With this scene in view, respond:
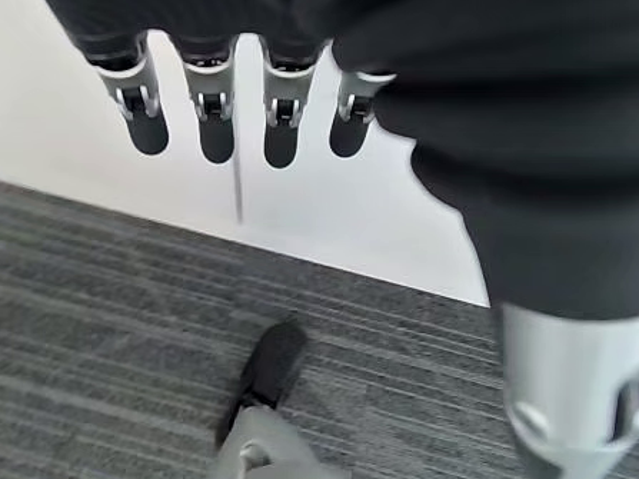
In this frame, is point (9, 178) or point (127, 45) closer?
point (127, 45)

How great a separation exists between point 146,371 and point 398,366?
34.6 centimetres

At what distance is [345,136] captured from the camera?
0.504 ft

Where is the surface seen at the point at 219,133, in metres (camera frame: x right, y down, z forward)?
(-0.040, -0.042, 0.174)

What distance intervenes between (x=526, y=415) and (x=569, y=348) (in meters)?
0.028

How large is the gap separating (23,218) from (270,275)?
14.52 inches

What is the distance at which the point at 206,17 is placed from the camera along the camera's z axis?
0.252ft

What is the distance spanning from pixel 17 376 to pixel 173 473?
24.8 centimetres

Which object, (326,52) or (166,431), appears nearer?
(326,52)

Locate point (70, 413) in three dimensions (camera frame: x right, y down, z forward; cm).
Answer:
(-33.1, 23.3, 56.5)

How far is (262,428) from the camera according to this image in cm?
36.0

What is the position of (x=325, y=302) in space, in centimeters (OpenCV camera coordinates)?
(0.7, 9.0, 63.4)

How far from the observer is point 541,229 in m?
0.066

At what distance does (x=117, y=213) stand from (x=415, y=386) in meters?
0.491

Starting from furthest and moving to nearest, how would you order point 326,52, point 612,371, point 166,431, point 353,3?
1. point 166,431
2. point 326,52
3. point 612,371
4. point 353,3

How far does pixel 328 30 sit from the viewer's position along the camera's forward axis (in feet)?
0.217

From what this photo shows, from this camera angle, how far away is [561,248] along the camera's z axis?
0.225 ft

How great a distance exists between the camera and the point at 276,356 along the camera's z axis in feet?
1.980

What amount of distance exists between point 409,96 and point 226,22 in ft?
0.122

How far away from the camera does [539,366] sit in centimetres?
9.5

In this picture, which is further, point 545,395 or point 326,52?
point 326,52

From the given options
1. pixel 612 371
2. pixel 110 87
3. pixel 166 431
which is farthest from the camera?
pixel 166 431

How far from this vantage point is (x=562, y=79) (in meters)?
0.048
